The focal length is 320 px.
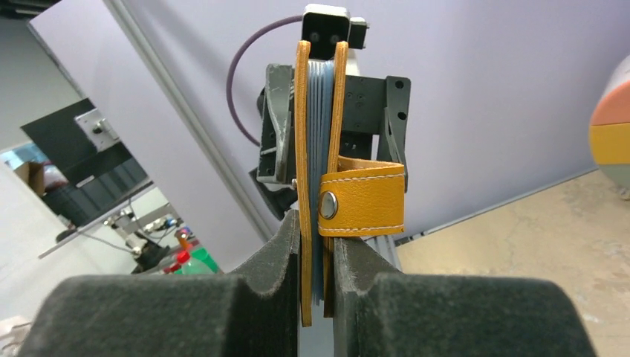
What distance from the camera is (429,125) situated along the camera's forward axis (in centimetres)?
74.9

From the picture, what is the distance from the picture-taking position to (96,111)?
991 millimetres

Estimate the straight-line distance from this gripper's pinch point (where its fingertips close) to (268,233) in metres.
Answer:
0.74

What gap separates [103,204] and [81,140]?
2278mm

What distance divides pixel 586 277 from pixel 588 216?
15.9 centimetres

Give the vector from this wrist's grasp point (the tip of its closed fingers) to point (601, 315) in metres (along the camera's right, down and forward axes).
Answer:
(0.415, 0.179, 0.320)

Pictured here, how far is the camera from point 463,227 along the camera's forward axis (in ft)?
2.49

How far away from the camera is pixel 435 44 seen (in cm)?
67.4

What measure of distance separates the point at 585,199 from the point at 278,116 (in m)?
0.72

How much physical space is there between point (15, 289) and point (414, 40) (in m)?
2.75

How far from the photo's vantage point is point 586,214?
0.63 m

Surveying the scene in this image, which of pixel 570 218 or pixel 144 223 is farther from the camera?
pixel 144 223

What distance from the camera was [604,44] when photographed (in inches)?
26.01

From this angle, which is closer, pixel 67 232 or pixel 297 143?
pixel 297 143

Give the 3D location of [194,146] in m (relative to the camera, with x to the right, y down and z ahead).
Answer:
(-0.357, -0.107, 0.907)

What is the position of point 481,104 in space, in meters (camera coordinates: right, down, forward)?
(0.361, -0.179, 0.723)

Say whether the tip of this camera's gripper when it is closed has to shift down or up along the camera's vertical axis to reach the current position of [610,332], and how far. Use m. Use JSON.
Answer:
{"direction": "down", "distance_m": 0.192}

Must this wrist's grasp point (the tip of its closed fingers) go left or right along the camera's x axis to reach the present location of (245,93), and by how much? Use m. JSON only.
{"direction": "left", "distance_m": 0.170}

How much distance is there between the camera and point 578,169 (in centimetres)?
77.8

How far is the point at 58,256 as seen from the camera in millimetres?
2409

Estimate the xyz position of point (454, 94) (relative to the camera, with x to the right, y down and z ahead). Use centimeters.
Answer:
(29.7, -20.1, 71.7)

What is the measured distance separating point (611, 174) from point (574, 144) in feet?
0.61

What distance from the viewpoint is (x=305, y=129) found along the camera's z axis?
0.12m

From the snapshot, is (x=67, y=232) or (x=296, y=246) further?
(x=67, y=232)

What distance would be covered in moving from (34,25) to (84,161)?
38.4cm

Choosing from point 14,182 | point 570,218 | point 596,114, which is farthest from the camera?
point 14,182

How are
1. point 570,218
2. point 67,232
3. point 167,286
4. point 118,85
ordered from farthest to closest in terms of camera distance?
point 67,232
point 118,85
point 570,218
point 167,286
